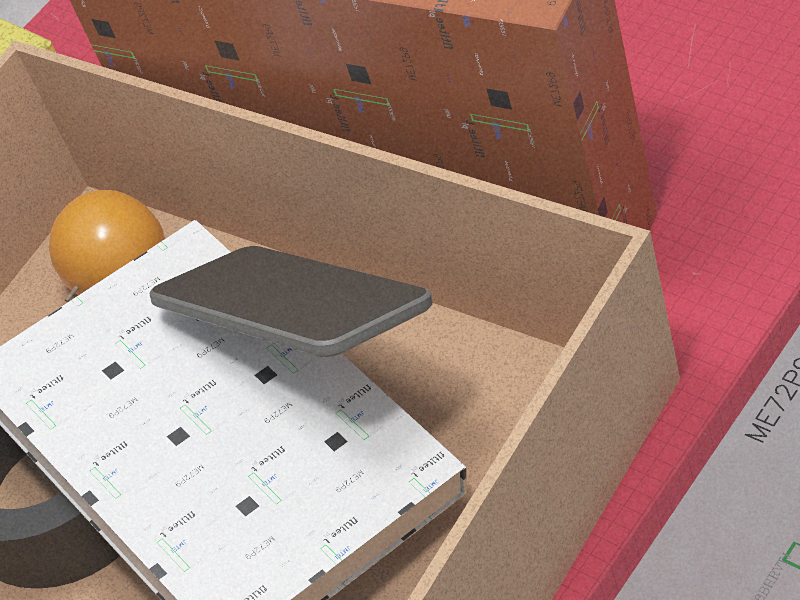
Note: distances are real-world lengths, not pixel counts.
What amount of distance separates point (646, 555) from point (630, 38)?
762 millimetres

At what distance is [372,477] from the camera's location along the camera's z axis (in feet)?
3.16

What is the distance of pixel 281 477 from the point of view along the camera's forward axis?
38.04 inches

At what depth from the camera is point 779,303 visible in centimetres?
103.8

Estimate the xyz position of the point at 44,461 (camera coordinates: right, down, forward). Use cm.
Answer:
(-17.7, 8.1, 99.5)

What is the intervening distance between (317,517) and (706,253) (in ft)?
0.88

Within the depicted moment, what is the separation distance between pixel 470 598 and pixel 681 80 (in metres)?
0.40

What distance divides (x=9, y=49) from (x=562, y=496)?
0.42 meters

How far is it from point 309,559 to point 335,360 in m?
0.12

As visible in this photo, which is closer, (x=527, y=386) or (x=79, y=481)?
(x=79, y=481)

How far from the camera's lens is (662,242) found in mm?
1080

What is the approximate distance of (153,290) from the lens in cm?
101.1

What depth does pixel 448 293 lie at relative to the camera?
3.507ft

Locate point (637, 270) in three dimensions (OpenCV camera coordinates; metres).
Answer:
(0.111, -0.014, 0.932)

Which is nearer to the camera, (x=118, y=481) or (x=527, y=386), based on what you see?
(x=118, y=481)

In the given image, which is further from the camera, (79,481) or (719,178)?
(719,178)

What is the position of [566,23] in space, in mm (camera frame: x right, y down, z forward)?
(77, -128, 919)

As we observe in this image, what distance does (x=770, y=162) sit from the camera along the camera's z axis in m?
1.10

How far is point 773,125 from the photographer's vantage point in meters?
1.11

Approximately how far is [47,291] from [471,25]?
350mm

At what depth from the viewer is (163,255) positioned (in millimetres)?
1058
